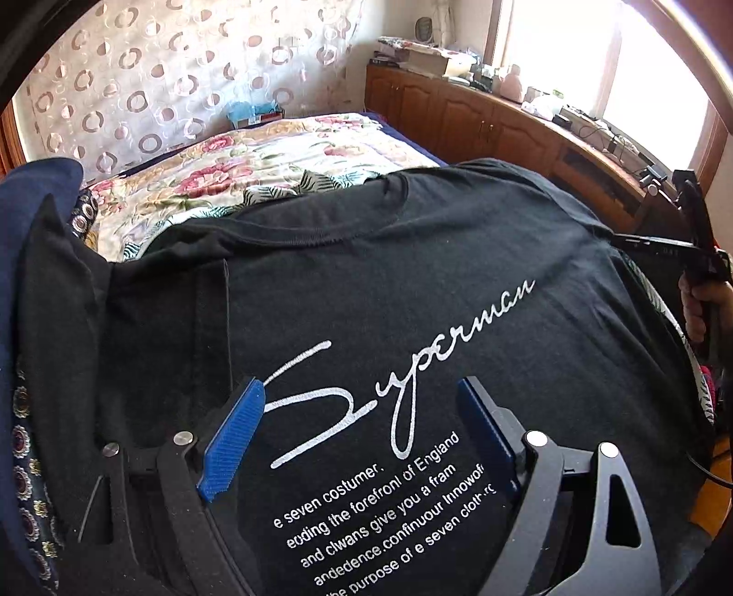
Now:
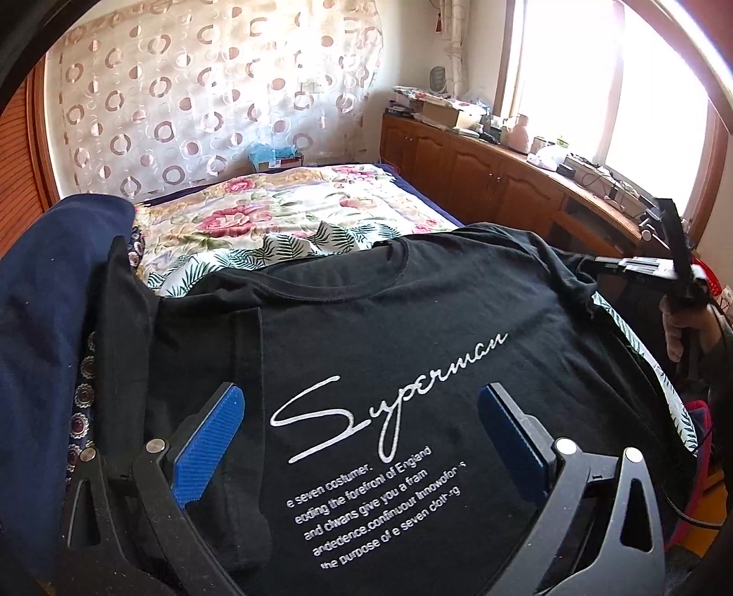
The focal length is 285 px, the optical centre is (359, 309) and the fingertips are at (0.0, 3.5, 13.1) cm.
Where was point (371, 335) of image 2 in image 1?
[370, 284]
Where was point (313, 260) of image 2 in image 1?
[293, 199]
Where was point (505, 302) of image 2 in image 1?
[526, 244]
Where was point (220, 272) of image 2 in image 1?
[183, 223]
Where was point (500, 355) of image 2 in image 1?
[529, 306]
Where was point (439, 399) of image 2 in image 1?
[463, 365]
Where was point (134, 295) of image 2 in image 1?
[69, 265]
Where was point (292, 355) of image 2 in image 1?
[268, 317]
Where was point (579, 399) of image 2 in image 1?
[614, 360]
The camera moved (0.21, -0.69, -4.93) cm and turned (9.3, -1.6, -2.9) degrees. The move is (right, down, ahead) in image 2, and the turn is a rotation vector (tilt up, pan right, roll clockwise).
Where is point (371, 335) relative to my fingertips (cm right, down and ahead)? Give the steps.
Same point in image 1: (370, 284)
Lens distortion: small
With the camera's turn undone = (370, 284) rotated by (-9.3, 1.6, 2.9) degrees = (378, 331)
Parallax in x = 378 - 371 = 7 px, too small to triangulate
Depth ~ 21.0 cm
Right of the camera = (x - centre x) * depth / focal length = (371 - 359) * 21.0 / 285 = 0.9 cm
Down from the camera = (y - centre y) * depth / focal length = (335 - 309) * 21.0 / 285 = 1.9 cm
From the fingertips = (right, down, depth) - fingertips = (0.9, 1.9, 21.0) - (0.0, 3.5, 13.1) = (0.9, -1.6, 7.9) cm
Is that point where the fingertips would close? no
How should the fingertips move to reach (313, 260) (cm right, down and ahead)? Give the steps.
Same point in image 1: (293, 199)
Lens distortion: too large to triangulate
Depth ~ 26.9 cm
Right of the camera = (x - centre x) * depth / focal length = (313 - 359) * 26.9 / 285 = -4.3 cm
Down from the camera = (y - centre y) * depth / focal length = (260 - 309) * 26.9 / 285 = -4.6 cm
From the fingertips = (right, down, depth) - fingertips = (-4.3, -4.6, 26.9) - (0.0, 3.5, 13.1) = (-4.3, -8.1, 13.8) cm
Is that point where the fingertips would close? no
